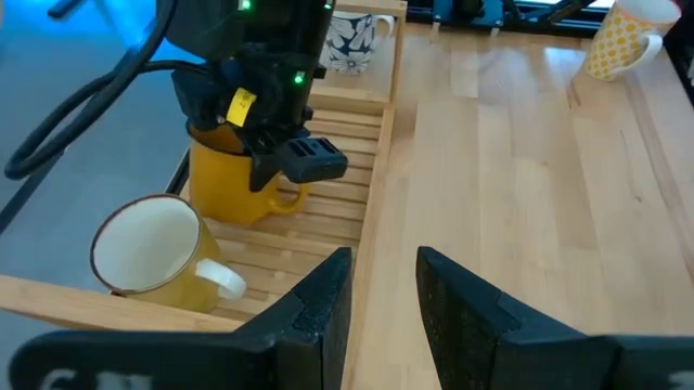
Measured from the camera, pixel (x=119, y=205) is 60.5 inches away.
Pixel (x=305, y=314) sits 2.5 inches from the camera.
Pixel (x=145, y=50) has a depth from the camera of 8.5 inches.
